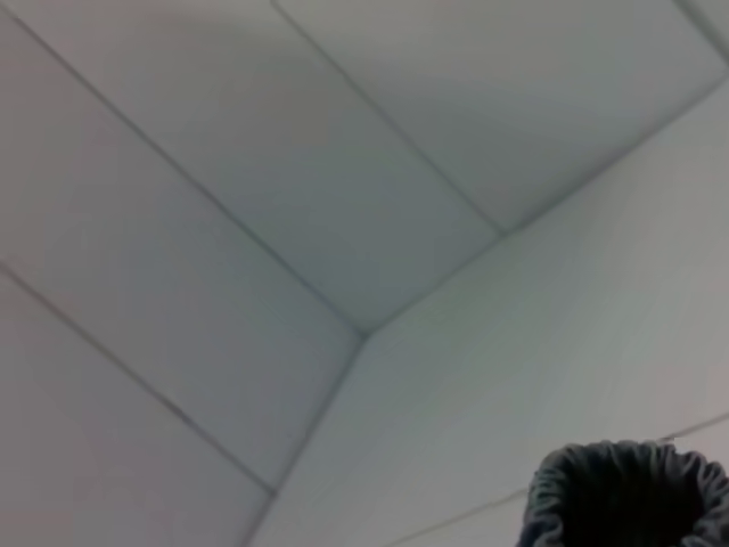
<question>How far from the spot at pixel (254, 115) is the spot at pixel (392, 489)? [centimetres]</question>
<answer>around 64.4 cm</answer>
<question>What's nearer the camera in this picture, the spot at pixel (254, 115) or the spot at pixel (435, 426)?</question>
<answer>the spot at pixel (435, 426)</answer>
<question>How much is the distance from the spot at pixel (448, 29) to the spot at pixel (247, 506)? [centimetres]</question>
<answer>around 73.8 cm</answer>
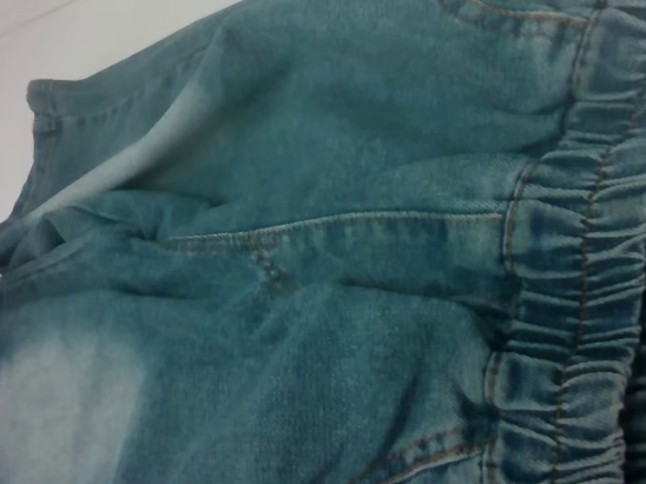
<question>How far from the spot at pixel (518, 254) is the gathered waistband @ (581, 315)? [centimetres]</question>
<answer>around 3.0 cm</answer>
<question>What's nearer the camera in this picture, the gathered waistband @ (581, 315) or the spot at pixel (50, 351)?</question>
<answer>the gathered waistband @ (581, 315)</answer>
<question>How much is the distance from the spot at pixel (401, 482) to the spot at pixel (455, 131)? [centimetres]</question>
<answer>around 13.4 cm</answer>
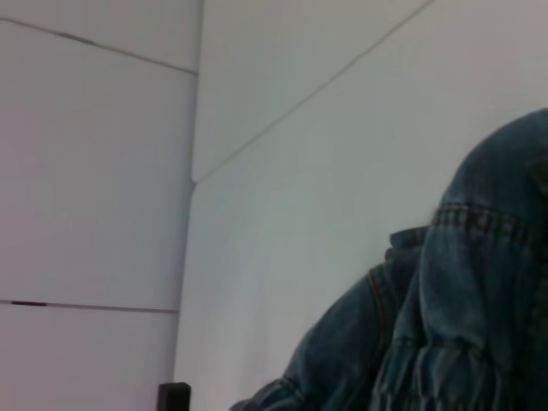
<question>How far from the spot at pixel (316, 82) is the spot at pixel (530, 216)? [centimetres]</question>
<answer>around 32.8 cm</answer>
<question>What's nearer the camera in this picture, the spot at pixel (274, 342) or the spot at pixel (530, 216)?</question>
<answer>the spot at pixel (530, 216)</answer>
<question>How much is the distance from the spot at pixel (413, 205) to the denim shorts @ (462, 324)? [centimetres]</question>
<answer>around 16.3 cm</answer>
